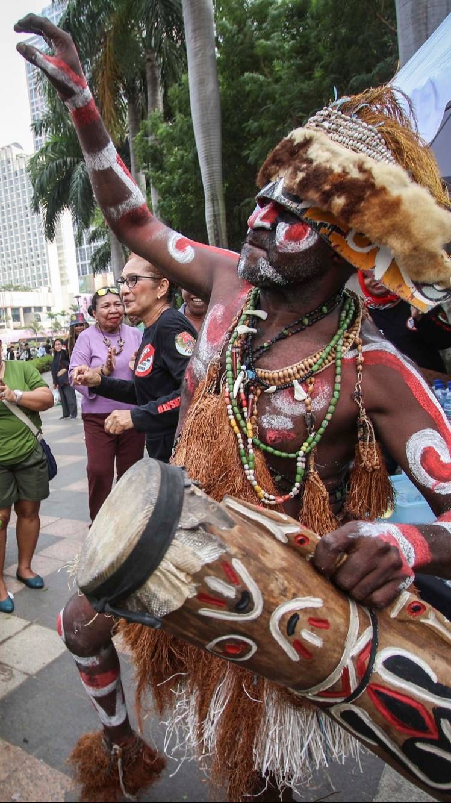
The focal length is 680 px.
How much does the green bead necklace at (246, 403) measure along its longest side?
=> approx. 0.41m
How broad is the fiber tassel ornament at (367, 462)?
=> approx. 0.06m
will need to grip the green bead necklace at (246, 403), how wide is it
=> approx. 0.20m
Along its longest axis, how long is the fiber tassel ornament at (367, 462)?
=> approx. 0.35m
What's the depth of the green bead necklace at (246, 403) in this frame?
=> approx. 1.28m
